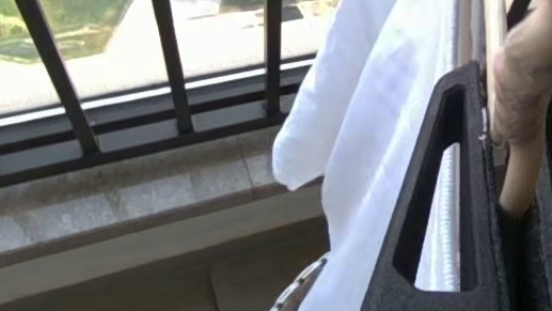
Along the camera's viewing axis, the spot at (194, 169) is 903 mm out.
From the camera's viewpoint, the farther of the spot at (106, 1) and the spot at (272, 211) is the spot at (272, 211).
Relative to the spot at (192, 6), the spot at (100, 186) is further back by 151 mm.
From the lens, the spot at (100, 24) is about 730 mm away.
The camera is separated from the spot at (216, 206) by 903 mm.
